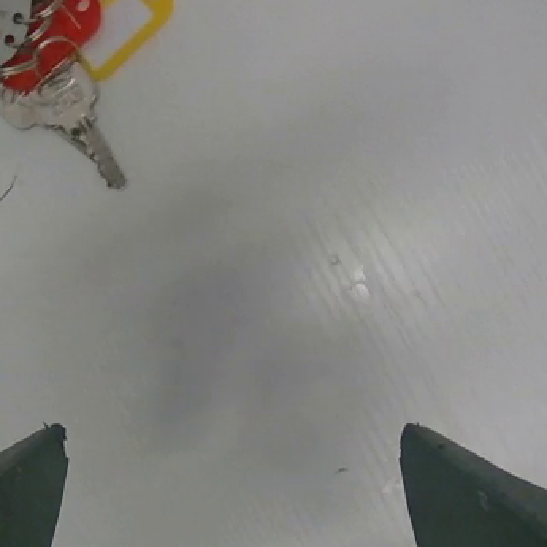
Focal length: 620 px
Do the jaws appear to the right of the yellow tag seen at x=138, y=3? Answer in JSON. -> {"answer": true}
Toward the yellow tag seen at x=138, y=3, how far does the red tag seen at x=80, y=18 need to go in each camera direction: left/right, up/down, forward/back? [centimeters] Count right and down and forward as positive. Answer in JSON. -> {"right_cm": 2.2, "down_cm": -0.5, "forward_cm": -0.1}
